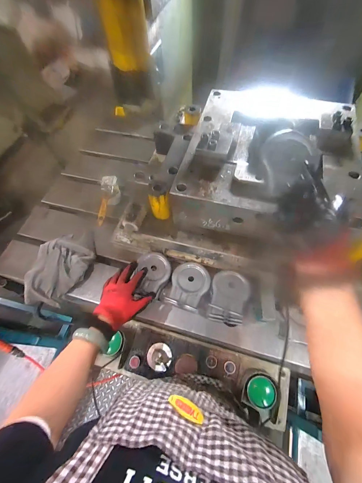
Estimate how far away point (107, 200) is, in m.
0.723
